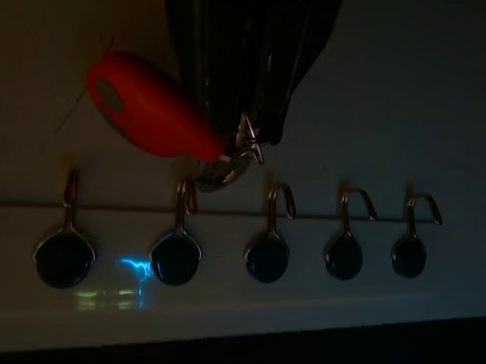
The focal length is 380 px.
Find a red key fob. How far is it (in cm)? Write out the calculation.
Location: (145, 102)
Endpoints: (101, 60), (201, 160)
Size in the image = √((201 - 101)² + (160 - 60)²) = 141 px
Real size ≈ 3.7 cm
Distance from the camera = focal length · real size / size in the image = 380 · 3.7 / 141 = 10.0 cm
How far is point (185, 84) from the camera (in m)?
0.080
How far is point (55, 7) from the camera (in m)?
0.120
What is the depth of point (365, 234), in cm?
17.0
